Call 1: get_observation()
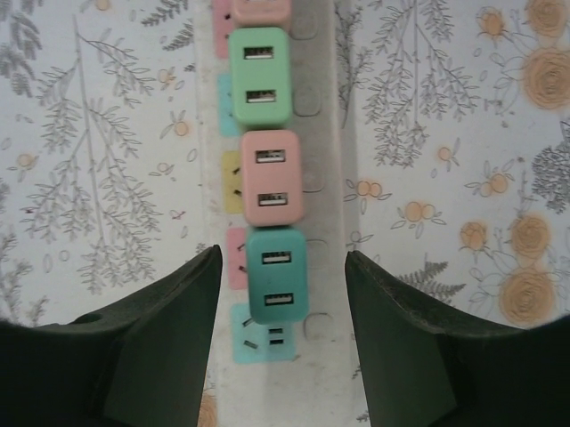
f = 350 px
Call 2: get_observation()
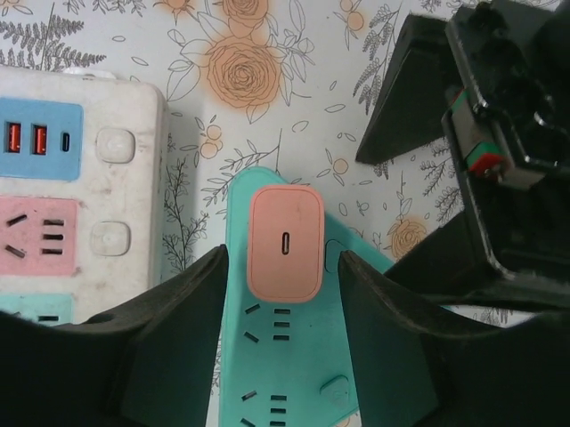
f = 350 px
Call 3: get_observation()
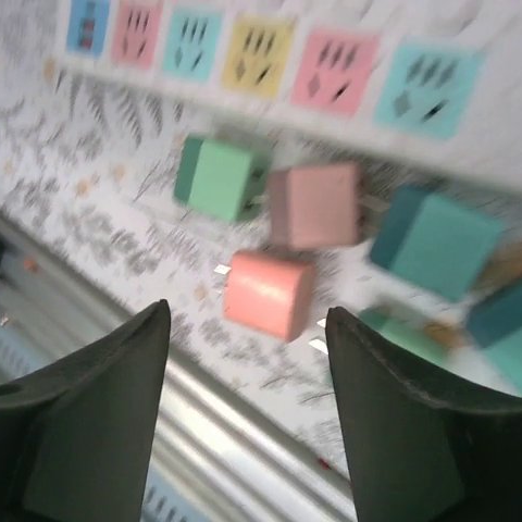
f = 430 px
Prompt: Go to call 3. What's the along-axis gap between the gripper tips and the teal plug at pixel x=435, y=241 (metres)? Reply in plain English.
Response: Around 0.042 meters to go.

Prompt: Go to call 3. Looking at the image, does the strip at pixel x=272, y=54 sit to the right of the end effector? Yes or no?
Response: yes

